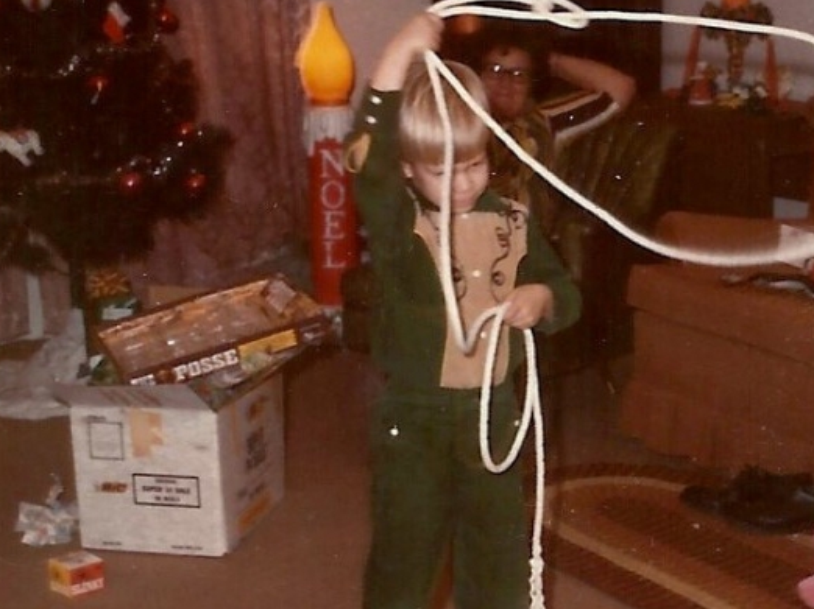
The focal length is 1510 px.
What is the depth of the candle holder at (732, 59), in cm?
426.6
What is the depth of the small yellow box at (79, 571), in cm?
275.2
